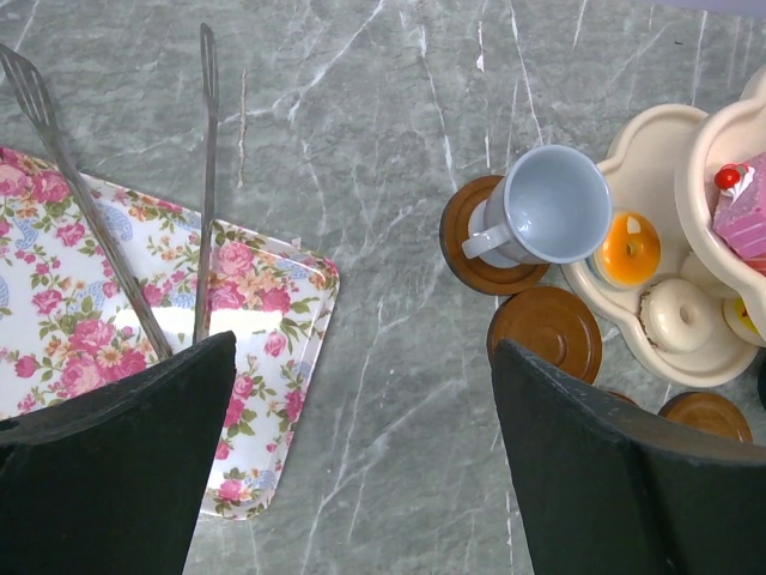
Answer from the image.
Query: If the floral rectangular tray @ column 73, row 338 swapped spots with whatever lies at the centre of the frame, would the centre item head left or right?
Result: left
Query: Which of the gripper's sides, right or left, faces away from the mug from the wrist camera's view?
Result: left
